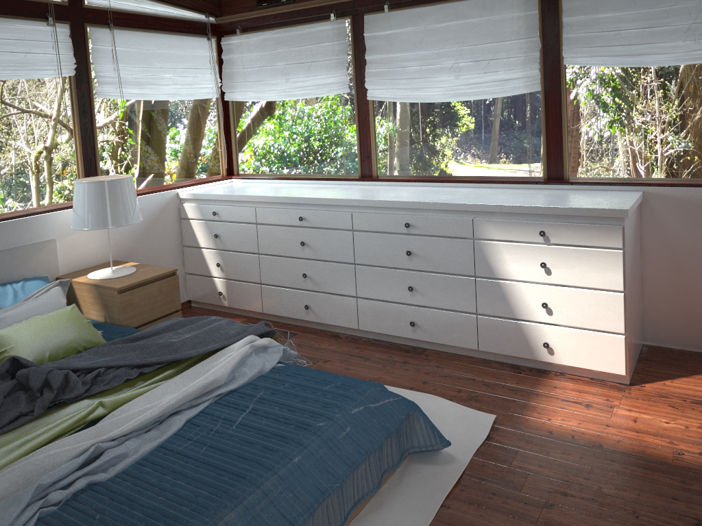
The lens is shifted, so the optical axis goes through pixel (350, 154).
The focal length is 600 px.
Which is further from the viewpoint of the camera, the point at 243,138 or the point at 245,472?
the point at 243,138

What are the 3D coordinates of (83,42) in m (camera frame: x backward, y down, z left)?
(-3.99, -0.75, 1.78)

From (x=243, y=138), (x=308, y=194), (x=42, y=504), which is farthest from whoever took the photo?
(x=243, y=138)

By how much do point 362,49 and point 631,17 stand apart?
5.87 ft

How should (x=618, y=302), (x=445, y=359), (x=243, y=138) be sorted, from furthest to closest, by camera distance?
(x=243, y=138) > (x=445, y=359) > (x=618, y=302)

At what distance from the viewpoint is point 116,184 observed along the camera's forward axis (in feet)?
11.5

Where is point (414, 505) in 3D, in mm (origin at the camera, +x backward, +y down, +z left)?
(-2133, 1253, -226)

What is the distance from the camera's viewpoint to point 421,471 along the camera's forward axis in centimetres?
232

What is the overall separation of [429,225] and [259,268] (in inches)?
53.2

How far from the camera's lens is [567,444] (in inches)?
97.0

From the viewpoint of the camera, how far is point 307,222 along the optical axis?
3861 millimetres

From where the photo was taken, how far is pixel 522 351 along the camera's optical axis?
3177 mm

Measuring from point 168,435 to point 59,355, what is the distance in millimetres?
975

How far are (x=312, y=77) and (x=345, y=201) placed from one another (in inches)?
47.6

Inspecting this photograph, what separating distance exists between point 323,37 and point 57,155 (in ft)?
6.51

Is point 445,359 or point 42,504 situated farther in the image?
point 445,359

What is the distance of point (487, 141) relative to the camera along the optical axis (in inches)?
154

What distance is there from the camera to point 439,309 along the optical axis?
3423 millimetres

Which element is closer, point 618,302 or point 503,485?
point 503,485

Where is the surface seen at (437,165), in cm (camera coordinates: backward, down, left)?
(-412, 7, -60)

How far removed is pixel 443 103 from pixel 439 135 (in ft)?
0.71

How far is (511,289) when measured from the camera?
3175 millimetres

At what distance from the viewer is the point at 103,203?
136 inches
